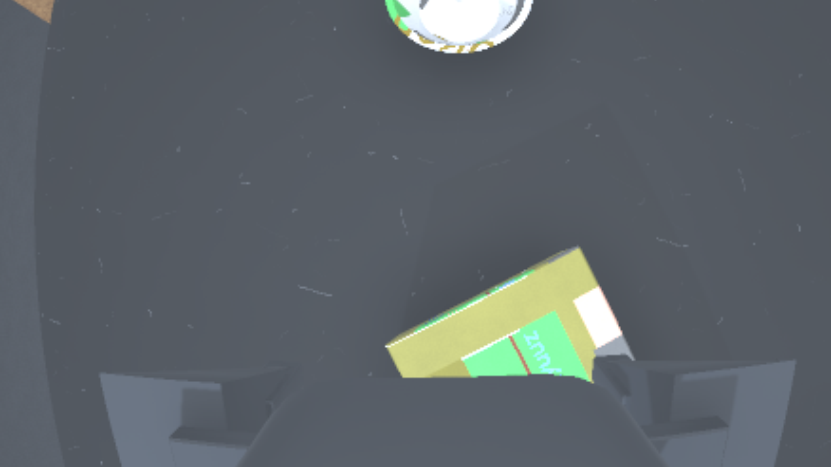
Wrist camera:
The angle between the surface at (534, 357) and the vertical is 90°.
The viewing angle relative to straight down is 8°.
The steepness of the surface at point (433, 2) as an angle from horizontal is 0°.
